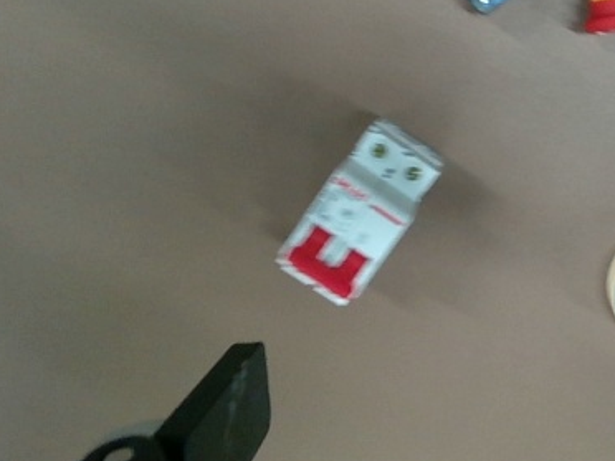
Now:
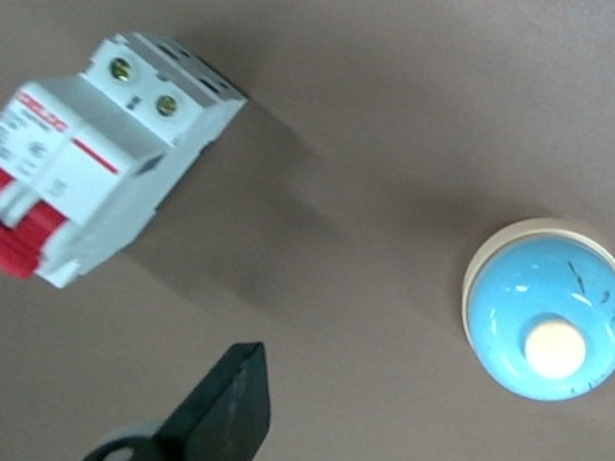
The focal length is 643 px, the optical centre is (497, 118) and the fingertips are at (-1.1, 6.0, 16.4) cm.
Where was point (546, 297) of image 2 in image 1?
out of view
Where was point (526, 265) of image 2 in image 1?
out of view
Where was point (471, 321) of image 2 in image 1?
out of view
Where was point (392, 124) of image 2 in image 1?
[549, 166]
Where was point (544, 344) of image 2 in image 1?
out of view
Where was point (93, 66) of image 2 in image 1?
[360, 151]
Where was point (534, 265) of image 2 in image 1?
out of view
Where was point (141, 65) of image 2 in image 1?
[392, 146]
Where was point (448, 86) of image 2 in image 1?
[588, 134]
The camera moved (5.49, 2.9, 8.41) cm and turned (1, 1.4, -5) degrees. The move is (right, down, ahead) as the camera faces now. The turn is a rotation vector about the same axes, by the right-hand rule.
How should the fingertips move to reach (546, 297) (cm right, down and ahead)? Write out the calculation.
Same point in image 1: out of view, so can't triangulate
Estimated depth ≈ 21.4 cm
Right of the camera = (x - centre x) × depth / focal length = (546 - 497) × 21.4 / 643 = 1.6 cm
Down from the camera = (y - centre y) × depth / focal length = (297 - 118) × 21.4 / 643 = 6.0 cm
From the fingertips = (right, down, depth) - fingertips = (1.6, 6.0, 21.4) - (-1.1, 6.0, 16.4) = (2.7, 0.0, 5.0) cm
Would closing now pinch that exact spot? no
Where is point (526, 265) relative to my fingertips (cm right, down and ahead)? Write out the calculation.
Same point in image 1: out of view, so can't triangulate
Estimated depth ≈ 22.0 cm
Right of the camera = (x - centre x) × depth / focal length = (526 - 497) × 22.0 / 643 = 1.0 cm
Down from the camera = (y - centre y) × depth / focal length = (265 - 118) × 22.0 / 643 = 5.0 cm
From the fingertips = (right, down, depth) - fingertips = (1.0, 5.0, 22.0) - (-1.1, 6.0, 16.4) = (2.1, -1.0, 5.6) cm
Would closing now pinch that exact spot? no
